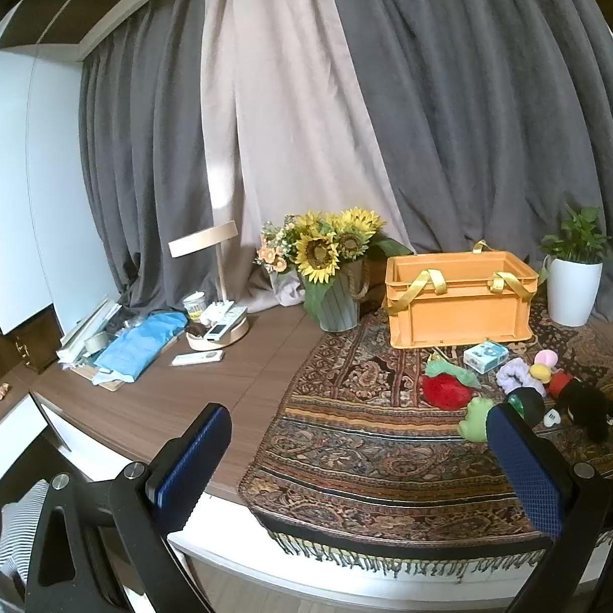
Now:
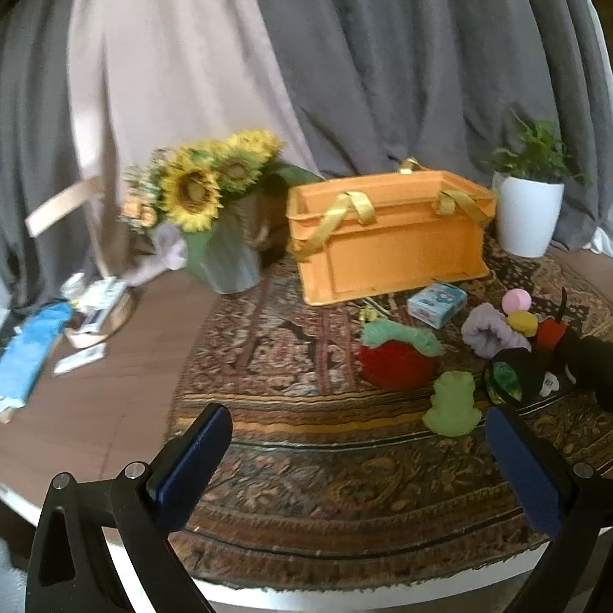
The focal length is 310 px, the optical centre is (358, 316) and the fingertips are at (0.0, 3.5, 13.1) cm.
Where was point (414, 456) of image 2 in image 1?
[445, 450]
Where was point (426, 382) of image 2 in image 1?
[464, 405]
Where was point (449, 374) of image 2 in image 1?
[477, 399]
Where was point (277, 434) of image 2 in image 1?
[358, 425]
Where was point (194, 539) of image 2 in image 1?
[282, 480]
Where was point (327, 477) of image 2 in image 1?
[385, 454]
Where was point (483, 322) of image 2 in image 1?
[511, 369]
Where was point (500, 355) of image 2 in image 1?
[514, 391]
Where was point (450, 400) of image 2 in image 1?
[476, 416]
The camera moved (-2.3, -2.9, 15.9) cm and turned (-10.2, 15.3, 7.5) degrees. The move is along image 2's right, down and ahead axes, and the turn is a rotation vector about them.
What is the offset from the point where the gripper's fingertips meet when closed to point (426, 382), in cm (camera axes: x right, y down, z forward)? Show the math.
Match in image 1: (464, 405)
Lens distortion: too large to triangulate
Estimated depth ≈ 29.6 cm
Right of the camera ≈ 6.7 cm
Down from the camera ≈ 6.5 cm
From the fingertips = (right, down, depth) - fingertips = (6.7, 6.5, 29.6) - (0.0, 3.5, 13.1) = (6.7, 3.0, 16.5) cm
Between the fingers? no
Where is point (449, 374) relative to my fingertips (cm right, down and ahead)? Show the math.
Match in image 1: (477, 399)
Lens distortion: too large to triangulate
Estimated depth ≈ 26.9 cm
Right of the camera ≈ 8.2 cm
Down from the camera ≈ 5.3 cm
From the fingertips = (right, down, depth) - fingertips = (8.2, 5.3, 26.9) - (0.0, 3.5, 13.1) = (8.2, 1.8, 13.8) cm
Between the fingers? no
